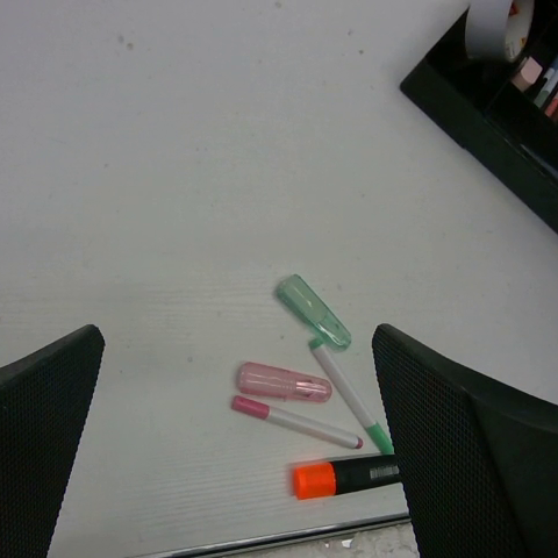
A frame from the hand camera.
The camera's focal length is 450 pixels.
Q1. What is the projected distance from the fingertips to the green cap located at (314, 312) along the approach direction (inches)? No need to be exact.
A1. 7 inches.

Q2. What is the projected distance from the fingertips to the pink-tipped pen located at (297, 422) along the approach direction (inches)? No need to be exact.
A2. 3 inches.

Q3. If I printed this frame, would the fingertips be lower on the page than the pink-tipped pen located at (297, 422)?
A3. No.

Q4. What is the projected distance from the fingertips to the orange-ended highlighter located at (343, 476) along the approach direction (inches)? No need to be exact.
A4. 2 inches.

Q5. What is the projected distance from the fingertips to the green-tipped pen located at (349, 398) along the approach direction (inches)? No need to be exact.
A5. 4 inches.

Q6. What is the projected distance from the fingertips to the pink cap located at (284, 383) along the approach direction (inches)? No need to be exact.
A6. 5 inches.

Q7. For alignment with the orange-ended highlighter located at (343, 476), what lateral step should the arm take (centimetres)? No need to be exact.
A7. Best guess: 8 centimetres to the right.

